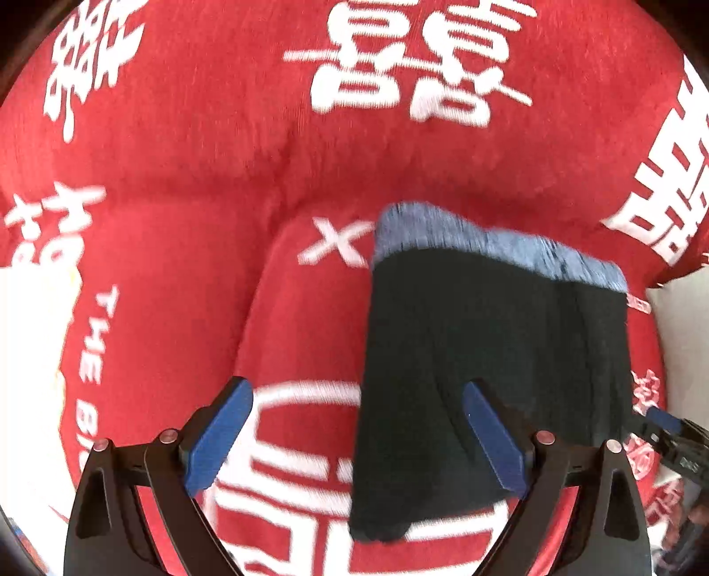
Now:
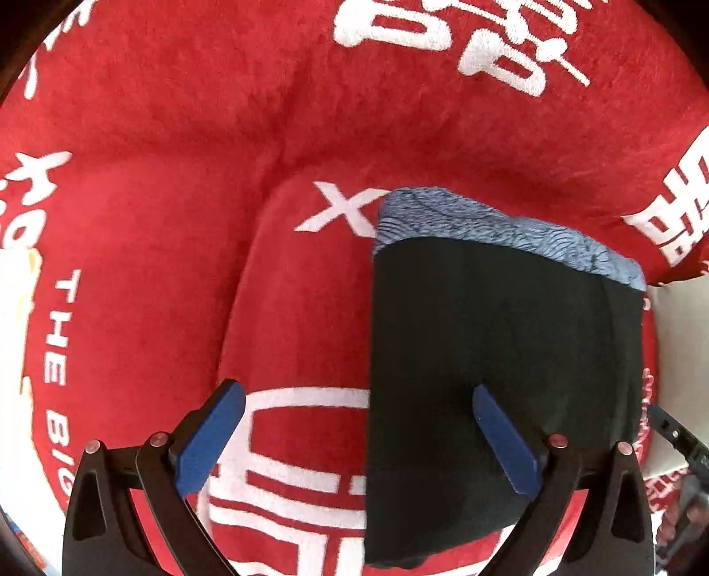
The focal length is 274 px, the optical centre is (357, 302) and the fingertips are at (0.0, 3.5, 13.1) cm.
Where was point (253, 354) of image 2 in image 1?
[262, 359]
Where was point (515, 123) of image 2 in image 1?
[469, 152]
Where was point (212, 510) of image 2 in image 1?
[218, 495]
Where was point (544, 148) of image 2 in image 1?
[501, 169]
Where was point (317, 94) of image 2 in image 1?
[305, 149]
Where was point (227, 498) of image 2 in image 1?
[232, 484]
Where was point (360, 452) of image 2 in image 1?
[348, 440]
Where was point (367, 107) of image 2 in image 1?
[344, 158]
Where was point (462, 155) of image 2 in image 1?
[429, 187]
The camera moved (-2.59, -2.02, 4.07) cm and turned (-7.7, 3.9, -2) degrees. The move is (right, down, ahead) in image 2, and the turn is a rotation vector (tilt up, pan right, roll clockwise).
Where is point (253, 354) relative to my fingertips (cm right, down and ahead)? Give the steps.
Match in image 1: (262, 359)
Lens distortion: small
With the camera's turn undone = (262, 359) rotated by (7.7, -3.9, 2) degrees = (241, 319)
Parallax in y = 319 − 354 = -35 px
Pixels from centre = 319 − 302 = 17 px
Depth = (focal length × move down − pixels from centre × move ahead) / parallax = (274 × (-2.02) − 17 × 4.07) / (-35) = (-553.48 − 69.19) / (-35) = -622.67 / (-35) = 17.8 cm
Right of the camera ≈ -7.2 cm
Down from the camera ≈ 3.6 cm
From the fingertips = (right, down, depth) − fingertips = (-7.2, 3.6, 17.8) − (0.0, 3.5, 13.1) = (-7.2, 0.1, 4.7) cm
Between the fingers? no
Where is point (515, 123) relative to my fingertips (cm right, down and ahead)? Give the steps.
Match in image 1: (469, 152)
Lens distortion: too large to triangulate
Depth by eye ≈ 13.8 cm
Right of the camera ≈ 11.1 cm
Down from the camera ≈ -12.6 cm
From the fingertips = (right, down, depth) − fingertips = (11.1, -12.6, 13.8) − (0.0, 3.5, 13.1) = (11.1, -16.1, 0.7) cm
Between the fingers? no
